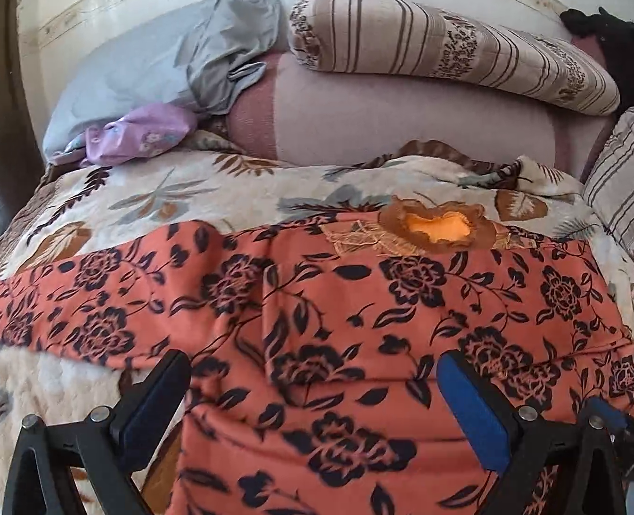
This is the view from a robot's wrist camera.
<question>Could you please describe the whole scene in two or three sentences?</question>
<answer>An orange garment with a dark floral pattern is spread out on a cream blanket decorated with leaves. Behind it are pillows or cushions, including a striped one on top, along with grey and purple cloth on the left. Black gripper parts with blue pads are visible at the bottom of the view.</answer>
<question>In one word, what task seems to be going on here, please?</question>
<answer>Folding</answer>
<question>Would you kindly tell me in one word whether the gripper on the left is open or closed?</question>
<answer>Open</answer>
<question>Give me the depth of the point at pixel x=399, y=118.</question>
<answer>I'd say 465 mm.</answer>
